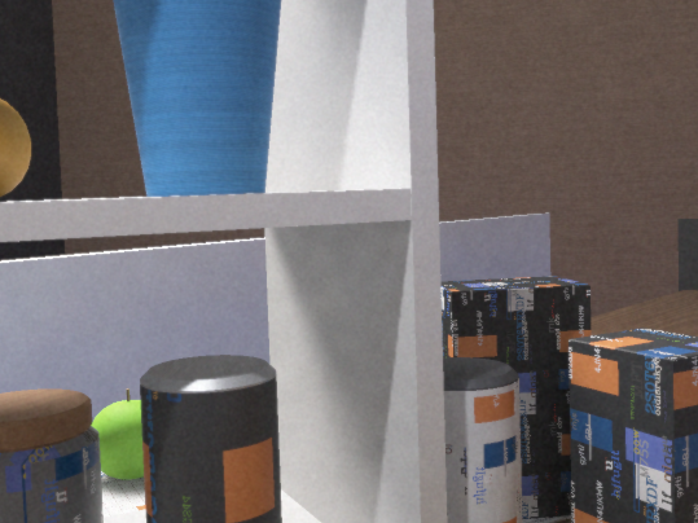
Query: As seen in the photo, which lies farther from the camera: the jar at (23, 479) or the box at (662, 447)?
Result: the box
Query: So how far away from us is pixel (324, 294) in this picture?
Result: 19.8 inches
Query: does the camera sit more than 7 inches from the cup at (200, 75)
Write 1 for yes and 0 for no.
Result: 1
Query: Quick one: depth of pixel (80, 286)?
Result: 40.5 inches
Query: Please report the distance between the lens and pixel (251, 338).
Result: 48.8 inches
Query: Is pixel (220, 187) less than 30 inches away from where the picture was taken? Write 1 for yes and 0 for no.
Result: 1
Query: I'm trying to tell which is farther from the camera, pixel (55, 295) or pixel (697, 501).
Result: pixel (55, 295)
